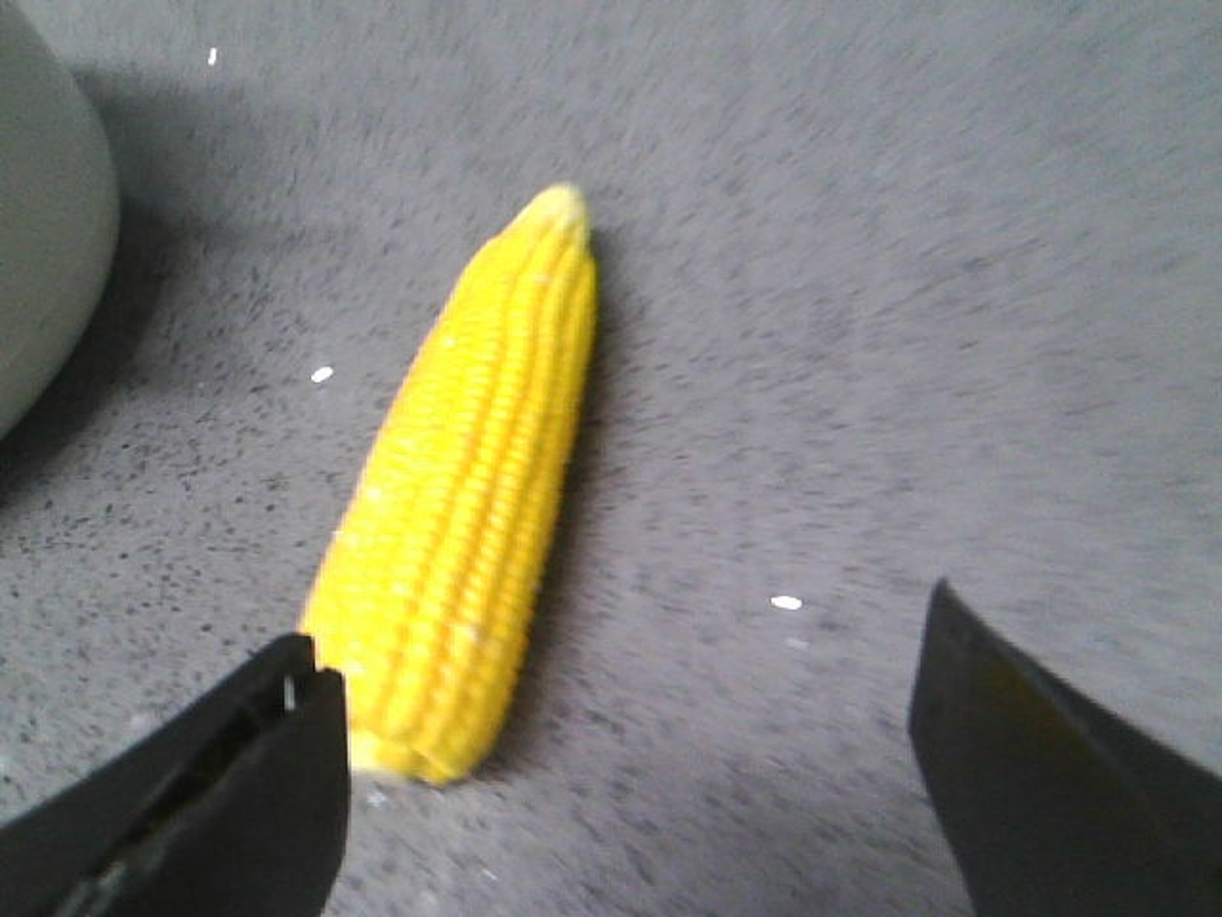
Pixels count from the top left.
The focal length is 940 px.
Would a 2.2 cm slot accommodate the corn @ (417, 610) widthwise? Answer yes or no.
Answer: No.
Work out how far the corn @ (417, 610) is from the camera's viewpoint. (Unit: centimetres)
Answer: 20.8 cm.
